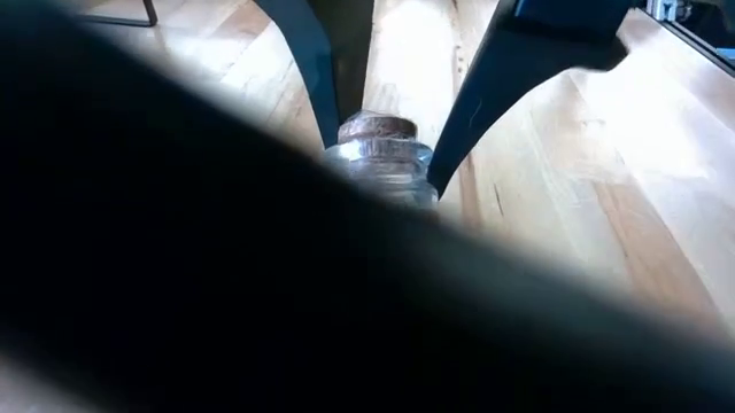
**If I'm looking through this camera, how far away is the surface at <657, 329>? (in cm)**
~12.9cm.

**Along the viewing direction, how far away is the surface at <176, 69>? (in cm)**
~24.9cm.

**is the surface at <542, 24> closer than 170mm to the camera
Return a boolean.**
True

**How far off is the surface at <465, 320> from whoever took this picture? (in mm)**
~68mm.

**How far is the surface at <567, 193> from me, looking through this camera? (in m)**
~0.176m.

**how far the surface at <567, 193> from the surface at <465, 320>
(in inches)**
~5.4in.

